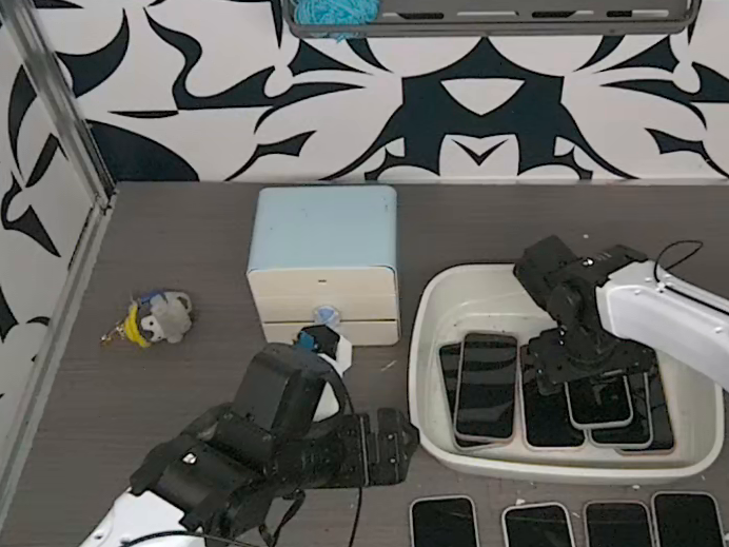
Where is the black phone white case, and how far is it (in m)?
(621, 535), 0.882 m
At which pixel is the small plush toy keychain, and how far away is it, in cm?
(161, 318), 100.9 cm
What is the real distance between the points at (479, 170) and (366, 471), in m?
0.650
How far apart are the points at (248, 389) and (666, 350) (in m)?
0.343
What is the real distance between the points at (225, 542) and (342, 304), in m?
0.440
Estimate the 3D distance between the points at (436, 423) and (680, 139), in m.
0.587
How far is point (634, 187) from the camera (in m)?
1.253
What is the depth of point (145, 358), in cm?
102.1
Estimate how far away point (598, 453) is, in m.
0.944
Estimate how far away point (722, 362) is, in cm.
59.8
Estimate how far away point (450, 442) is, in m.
0.952
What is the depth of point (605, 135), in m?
1.207
